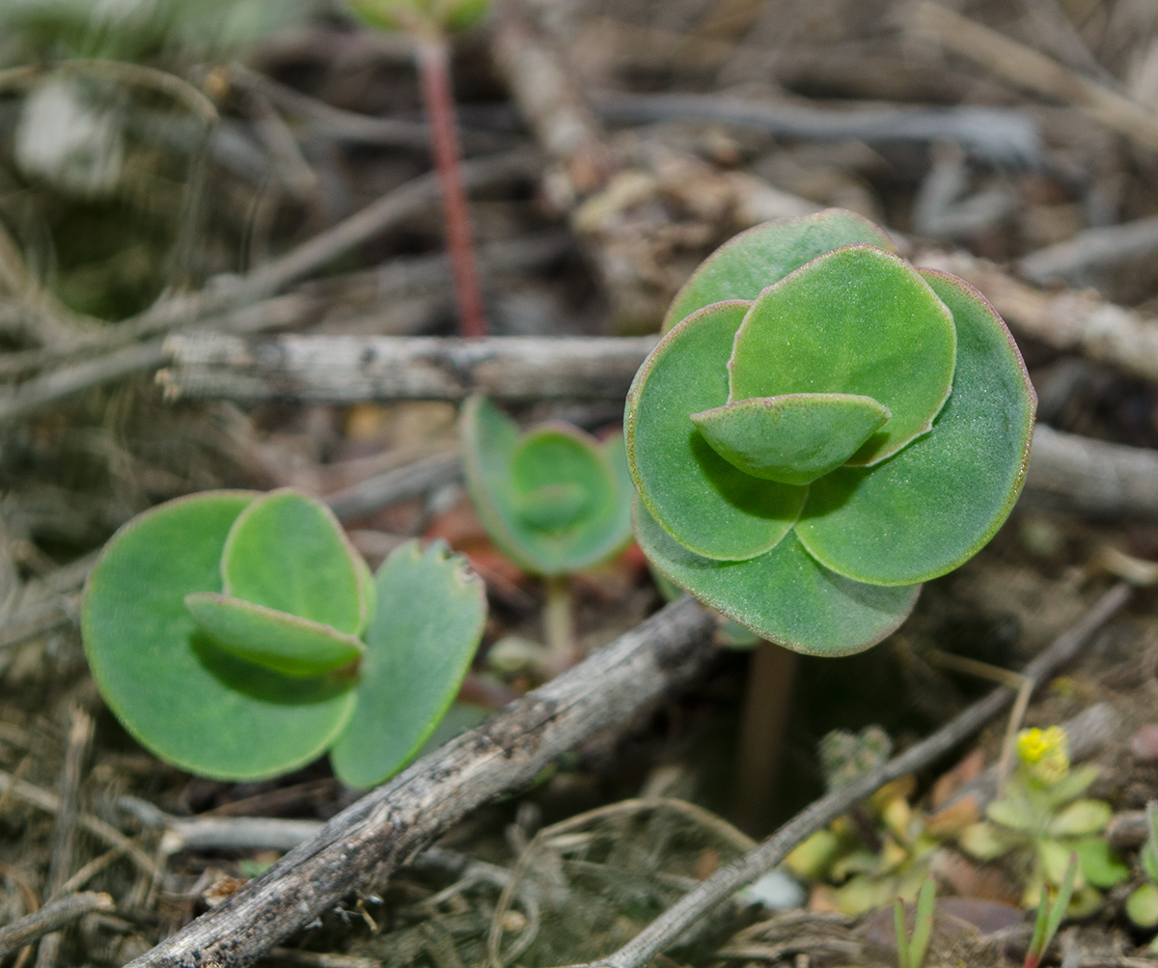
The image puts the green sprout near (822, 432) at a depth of 10.7 centimeters.
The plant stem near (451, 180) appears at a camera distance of 18.3 centimeters.
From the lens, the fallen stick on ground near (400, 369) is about 14.8 centimeters away.
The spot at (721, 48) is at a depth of 23.7 centimeters.
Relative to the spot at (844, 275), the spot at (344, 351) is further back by 3.7 centimeters.
